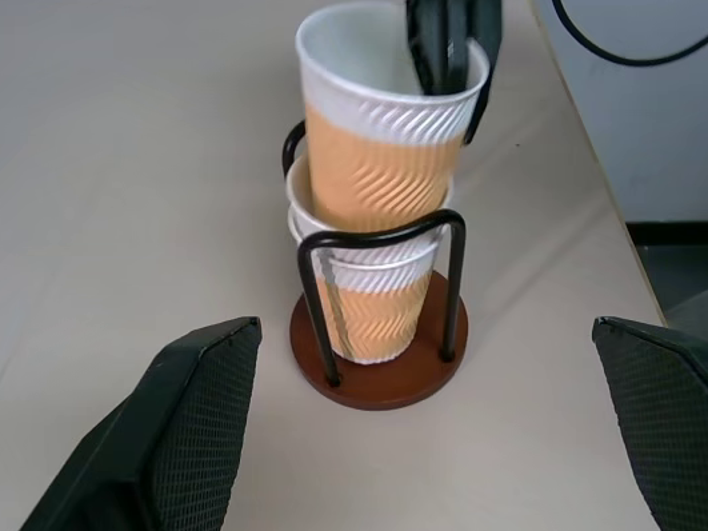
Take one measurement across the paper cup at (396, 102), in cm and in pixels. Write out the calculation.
True size ≈ 8.5 cm
Edges: (386, 3), (410, 221)
Apparent size = √((410 − 386)² + (221 − 3)²) = 219 px
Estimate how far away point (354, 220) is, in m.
0.21
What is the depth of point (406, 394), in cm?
28.1
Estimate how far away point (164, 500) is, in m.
0.06
